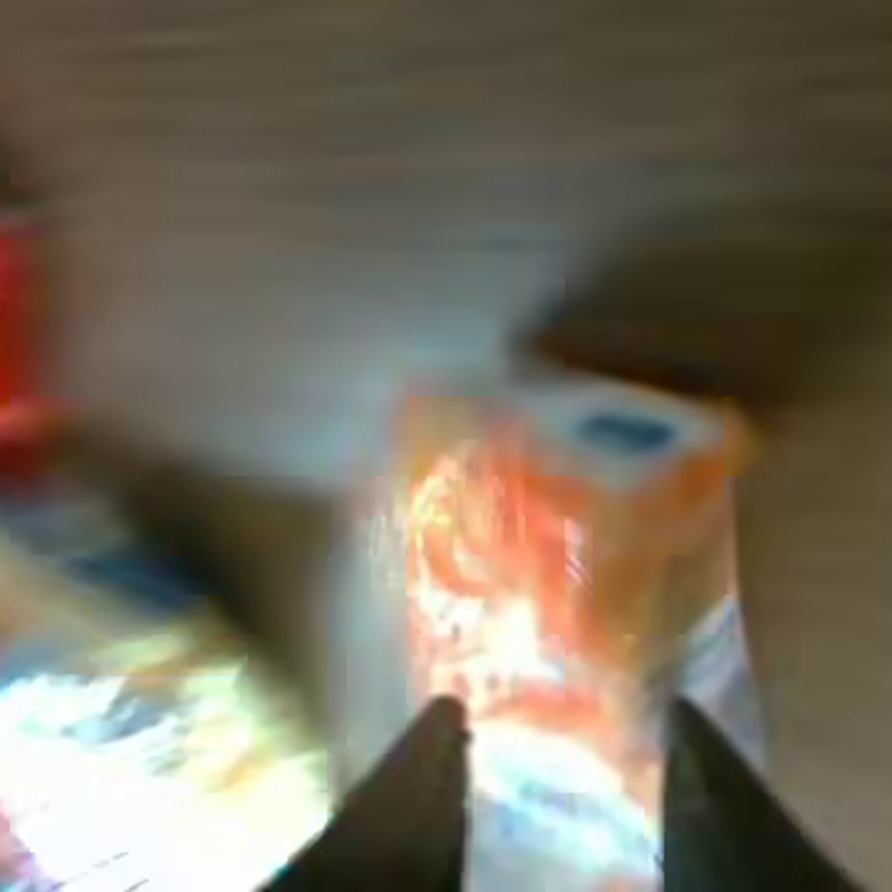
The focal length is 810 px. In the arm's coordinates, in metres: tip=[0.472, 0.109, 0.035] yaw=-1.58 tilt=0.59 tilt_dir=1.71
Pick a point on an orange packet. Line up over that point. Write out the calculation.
Orange packet: at (553, 546)
Going straight down, the gripper lands at: (583, 705)
Offset right in the image ≈ -0.007 m
Offset up in the image ≈ 0.019 m
Image right, in the arm's axes = (cos(yaw), sin(yaw)) = (cos(-1.58), sin(-1.58)) = (-0.009, -1.000)
Image up, in the arm's axes = (-sin(yaw), cos(yaw)) = (1.000, -0.009)
Move = offset right × image right + offset up × image up = -0.007 × (-0.009, -1.000) + 0.019 × (1.000, -0.009) = (0.019, 0.007) m
New position = tip + move = (0.472, 0.109) + (0.019, 0.007) = (0.491, 0.116) m
Length of the move = √(0.019² + 0.007²) = 0.02025 m
Lined up to begin with (within 0.02 m)? 0.02025 ≥ 0.02, so no
